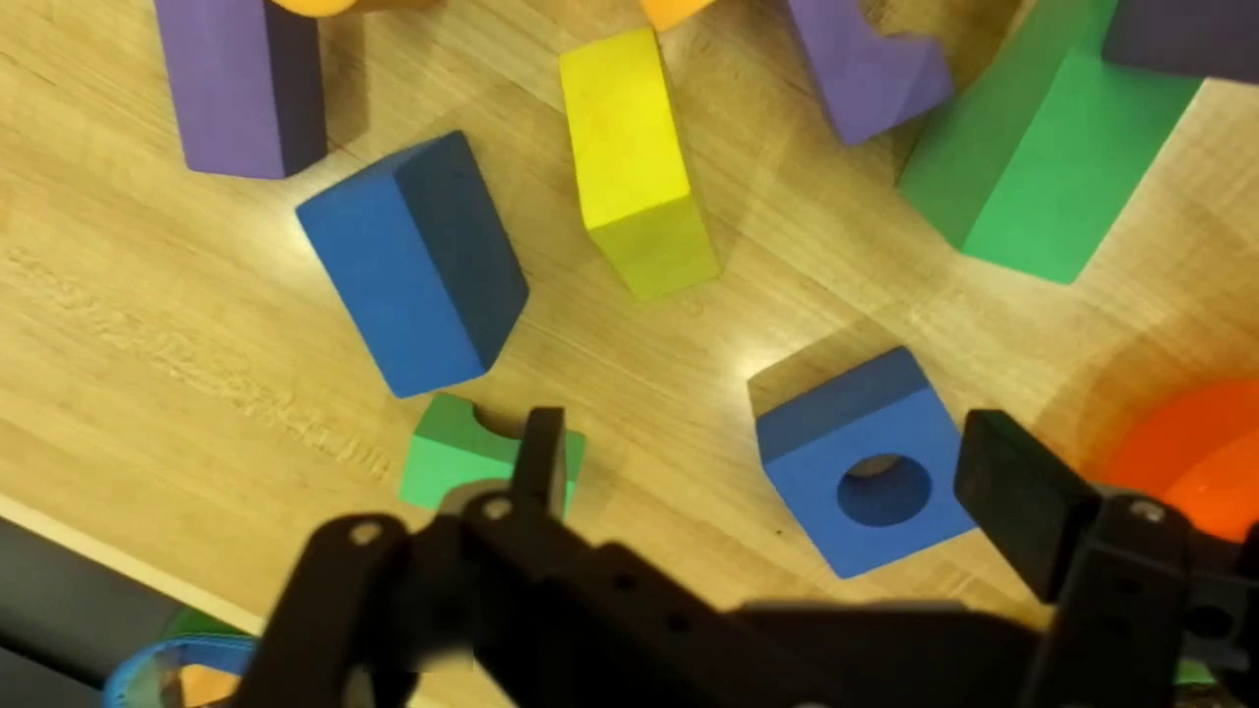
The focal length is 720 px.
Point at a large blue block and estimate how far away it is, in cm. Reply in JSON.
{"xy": [404, 227], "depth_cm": 22.7}
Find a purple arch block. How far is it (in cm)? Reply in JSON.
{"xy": [880, 75], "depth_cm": 23.1}
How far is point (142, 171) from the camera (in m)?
0.308
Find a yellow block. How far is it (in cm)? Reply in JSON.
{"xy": [640, 207], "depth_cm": 24.3}
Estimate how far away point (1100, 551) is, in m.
0.097
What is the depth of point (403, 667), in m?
0.110
